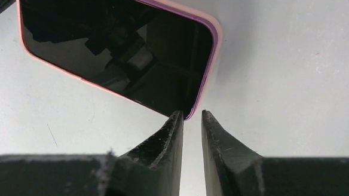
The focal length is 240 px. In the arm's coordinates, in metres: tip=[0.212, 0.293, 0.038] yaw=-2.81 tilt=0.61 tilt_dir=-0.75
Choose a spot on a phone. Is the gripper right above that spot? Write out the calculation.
Phone: pixel (114, 34)
Spot straight below the gripper: (199, 101)
Offset right in the image ≈ -0.061 m
Offset up in the image ≈ 0.044 m
Image right, in the arm's axes = (cos(yaw), sin(yaw)) = (cos(-2.81), sin(-2.81)) = (-0.946, -0.326)
Image up, in the arm's axes = (-sin(yaw), cos(yaw)) = (0.326, -0.946)
Move = offset right × image right + offset up × image up = -0.061 × (-0.946, -0.326) + 0.044 × (0.326, -0.946) = (0.072, -0.022) m
Target = tip + move = (0.212, 0.293) + (0.072, -0.022) = (0.284, 0.271) m
Length of the move = √(0.072² + (-0.022)²) = 0.075 m
Lined up (within 0.02 m)? 0.075 ≥ 0.02, so no
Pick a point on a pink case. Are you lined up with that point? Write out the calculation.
Pink case: pixel (216, 40)
Spot straight below the gripper: (199, 101)
Offset right in the image ≈ 0.010 m
Offset up in the image ≈ 0.042 m
Image right, in the arm's axes = (cos(yaw), sin(yaw)) = (cos(-2.81), sin(-2.81)) = (-0.946, -0.326)
Image up, in the arm's axes = (-sin(yaw), cos(yaw)) = (0.326, -0.946)
Move = offset right × image right + offset up × image up = 0.010 × (-0.946, -0.326) + 0.042 × (0.326, -0.946) = (0.004, -0.043) m
Target = tip + move = (0.212, 0.293) + (0.004, -0.043) = (0.216, 0.250) m
Length of the move = √(0.004² + (-0.043)²) = 0.043 m
Lined up (within 0.02 m)? 0.043 ≥ 0.02, so no
